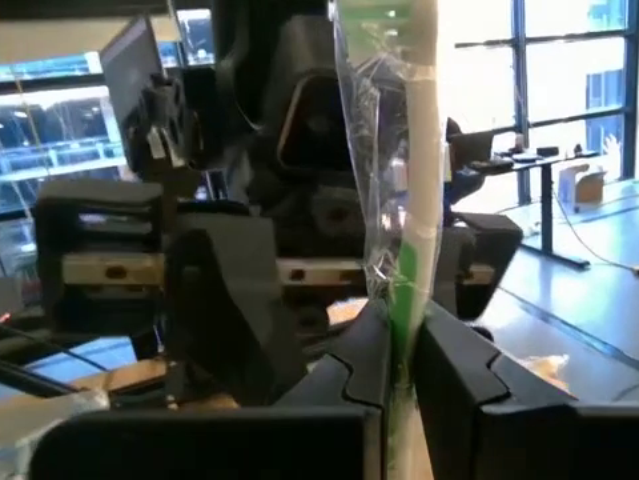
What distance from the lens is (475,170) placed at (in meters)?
2.511

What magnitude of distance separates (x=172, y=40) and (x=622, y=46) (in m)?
4.371

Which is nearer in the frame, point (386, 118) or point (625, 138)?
point (386, 118)

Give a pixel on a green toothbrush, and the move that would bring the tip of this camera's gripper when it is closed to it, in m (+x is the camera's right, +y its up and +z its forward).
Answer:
[424, 174], offset (-0.001, 0.031, -0.024)

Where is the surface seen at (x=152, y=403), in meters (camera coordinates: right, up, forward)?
(-0.243, -0.239, 0.656)

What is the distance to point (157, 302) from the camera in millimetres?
161

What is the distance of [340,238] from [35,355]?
2.903 ft

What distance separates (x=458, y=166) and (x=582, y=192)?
89.09 inches

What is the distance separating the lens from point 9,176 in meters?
3.275

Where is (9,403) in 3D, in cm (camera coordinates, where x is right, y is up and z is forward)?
(-40.9, -21.7, 61.2)

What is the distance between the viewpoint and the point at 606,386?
1685 millimetres

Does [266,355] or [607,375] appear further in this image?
[607,375]

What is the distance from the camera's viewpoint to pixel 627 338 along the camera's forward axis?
1.966m

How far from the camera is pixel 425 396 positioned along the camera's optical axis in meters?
0.082

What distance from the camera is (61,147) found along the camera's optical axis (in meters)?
3.309

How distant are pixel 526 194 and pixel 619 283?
180.3cm

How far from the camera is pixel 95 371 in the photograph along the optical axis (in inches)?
32.61

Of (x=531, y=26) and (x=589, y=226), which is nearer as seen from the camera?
(x=589, y=226)
